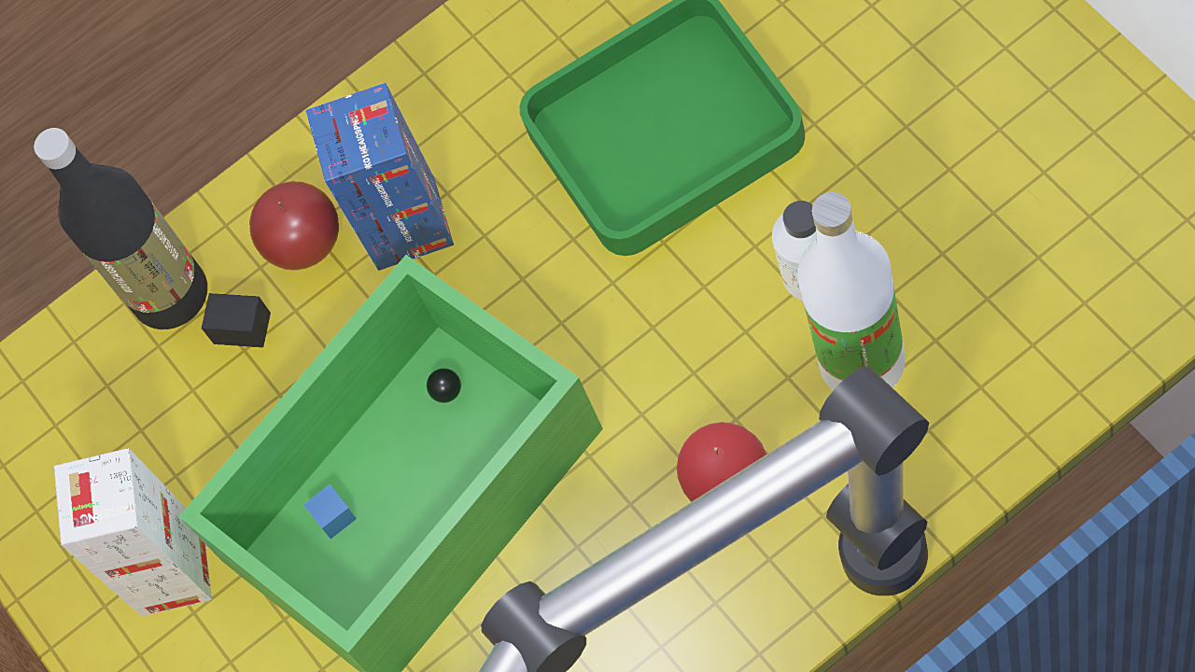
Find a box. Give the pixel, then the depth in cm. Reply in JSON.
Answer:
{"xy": [379, 176], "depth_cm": 220.6}

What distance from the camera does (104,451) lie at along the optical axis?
7.643 feet

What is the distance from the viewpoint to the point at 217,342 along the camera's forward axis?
2.35 meters

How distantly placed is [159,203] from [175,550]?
55.09 inches

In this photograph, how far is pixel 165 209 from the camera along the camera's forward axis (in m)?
3.49

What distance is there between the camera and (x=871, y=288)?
2.04m

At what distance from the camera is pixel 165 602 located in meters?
2.24

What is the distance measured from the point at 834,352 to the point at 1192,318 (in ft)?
1.06

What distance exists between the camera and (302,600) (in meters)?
2.11

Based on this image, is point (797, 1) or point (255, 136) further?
point (255, 136)

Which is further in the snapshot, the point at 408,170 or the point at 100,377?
the point at 100,377

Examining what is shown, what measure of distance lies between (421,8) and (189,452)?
1.36 meters

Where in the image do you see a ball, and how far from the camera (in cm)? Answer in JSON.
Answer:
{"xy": [443, 385], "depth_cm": 226.0}

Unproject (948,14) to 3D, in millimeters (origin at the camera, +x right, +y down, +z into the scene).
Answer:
(327, -299, 2358)

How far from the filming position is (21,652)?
2.69 meters

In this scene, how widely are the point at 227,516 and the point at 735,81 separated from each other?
620mm

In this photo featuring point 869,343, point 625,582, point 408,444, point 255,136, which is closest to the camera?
point 625,582

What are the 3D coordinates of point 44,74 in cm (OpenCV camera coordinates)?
(-78.8, -37.3, 361.6)

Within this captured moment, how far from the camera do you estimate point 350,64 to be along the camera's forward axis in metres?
3.53
